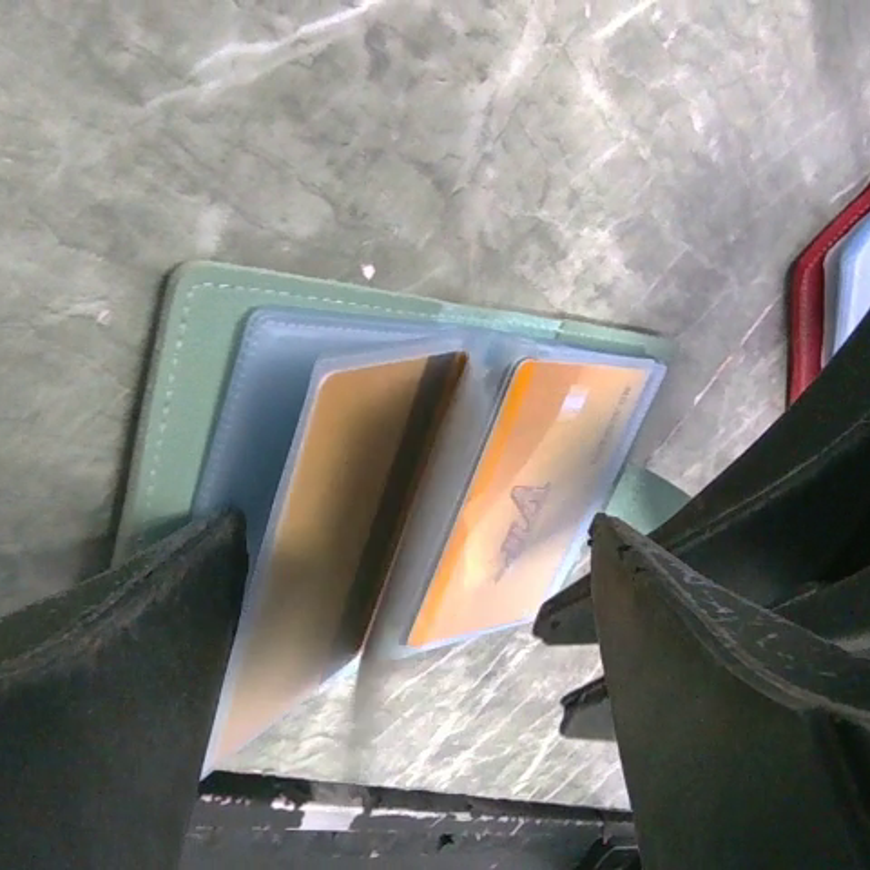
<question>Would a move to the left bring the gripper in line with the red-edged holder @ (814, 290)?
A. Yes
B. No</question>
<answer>B</answer>
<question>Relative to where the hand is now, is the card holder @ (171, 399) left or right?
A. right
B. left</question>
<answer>B</answer>
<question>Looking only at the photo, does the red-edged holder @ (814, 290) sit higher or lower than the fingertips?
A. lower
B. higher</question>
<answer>B</answer>
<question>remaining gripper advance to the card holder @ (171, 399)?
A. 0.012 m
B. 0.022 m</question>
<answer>A</answer>
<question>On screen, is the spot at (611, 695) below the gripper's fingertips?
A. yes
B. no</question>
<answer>A</answer>
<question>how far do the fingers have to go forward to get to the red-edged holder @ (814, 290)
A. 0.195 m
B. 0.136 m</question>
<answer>B</answer>
